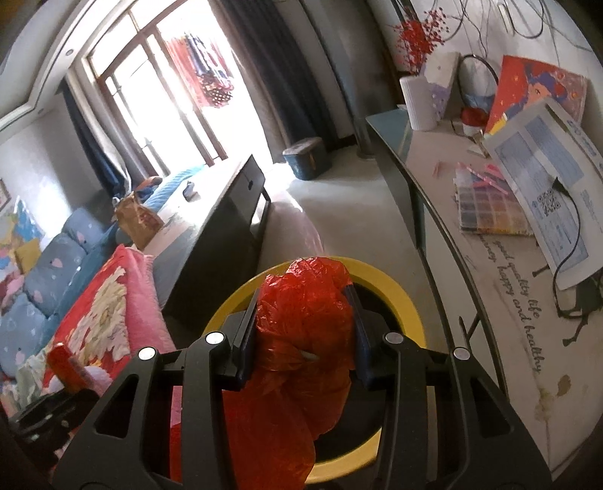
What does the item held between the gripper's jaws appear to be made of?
Thin plastic

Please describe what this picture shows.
A gripper holds a red plastic bag above a yellow-rimmed bin in a living room with a blue sofa, a low table, a cluttered cabinet and a bright glass door.

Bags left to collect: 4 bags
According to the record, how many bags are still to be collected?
4 bags

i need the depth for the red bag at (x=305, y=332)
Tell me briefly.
Roughly 3.3 inches.

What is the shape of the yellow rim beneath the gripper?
Circular

